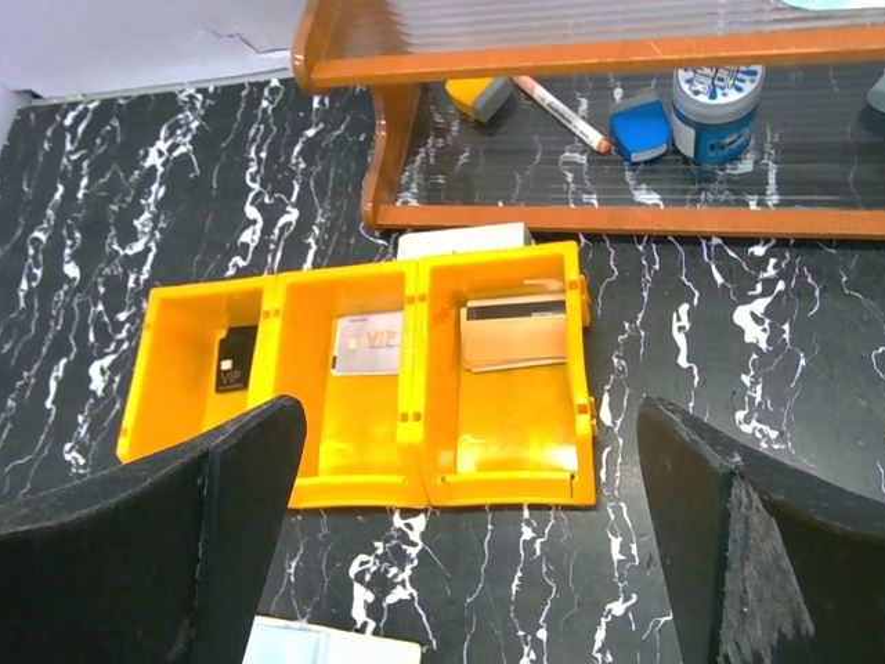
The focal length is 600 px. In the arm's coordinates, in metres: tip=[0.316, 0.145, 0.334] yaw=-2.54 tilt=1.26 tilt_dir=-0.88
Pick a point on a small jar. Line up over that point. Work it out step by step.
Small jar: pixel (714, 90)
Going straight down, the gripper lands at: (597, 515)
Gap right in the picture ≈ 0.113 m
Gap up in the picture ≈ 0.284 m
Picture right, in the arm's axes = (cos(yaw), sin(yaw)) = (cos(-2.54), sin(-2.54)) = (-0.824, -0.566)
Picture up, in the arm's axes = (-sin(yaw), cos(yaw)) = (0.566, -0.824)
Move = gap right × picture right + gap up × picture up = 0.113 × (-0.824, -0.566) + 0.284 × (0.566, -0.824) = (0.068, -0.298) m
Target = tip + move = (0.316, 0.145) + (0.068, -0.298) = (0.384, -0.153) m
Distance to move = √(0.068² + (-0.298)²) = 0.306 m
Lined up already (within 0.02 m)? 0.306 ≥ 0.02, so no
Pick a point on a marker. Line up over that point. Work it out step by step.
Marker: pixel (592, 137)
Going straight down, the gripper lands at: (597, 515)
Gap right in the picture ≈ 0.020 m
Gap up in the picture ≈ 0.309 m
Picture right, in the arm's axes = (cos(yaw), sin(yaw)) = (cos(-2.54), sin(-2.54)) = (-0.824, -0.566)
Picture up, in the arm's axes = (-sin(yaw), cos(yaw)) = (0.566, -0.824)
Move = gap right × picture right + gap up × picture up = 0.020 × (-0.824, -0.566) + 0.309 × (0.566, -0.824) = (0.158, -0.266) m
Target = tip + move = (0.316, 0.145) + (0.158, -0.266) = (0.474, -0.121) m
Distance to move = √(0.158² + (-0.266)²) = 0.309 m
Lined up already (within 0.02 m)? 0.309 ≥ 0.02, so no
